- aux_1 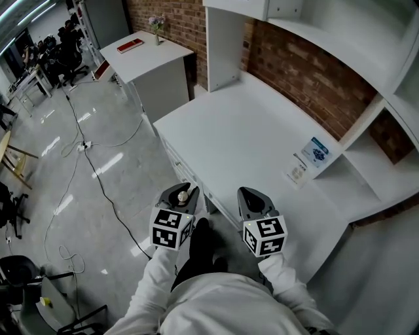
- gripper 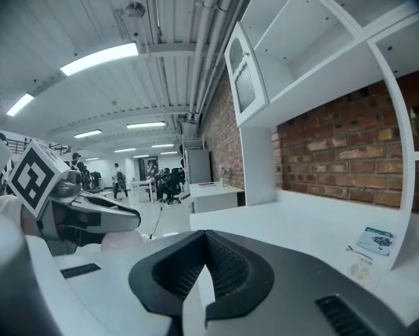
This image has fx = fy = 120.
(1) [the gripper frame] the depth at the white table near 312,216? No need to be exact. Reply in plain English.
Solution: 0.42 m, roughly.
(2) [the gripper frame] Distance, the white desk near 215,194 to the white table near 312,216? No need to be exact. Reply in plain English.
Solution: The distance is about 0.94 m.
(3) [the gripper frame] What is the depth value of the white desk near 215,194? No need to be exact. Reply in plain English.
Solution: Approximately 1.26 m.
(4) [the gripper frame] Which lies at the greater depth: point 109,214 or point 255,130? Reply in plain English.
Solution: Point 255,130 is the more distant one.
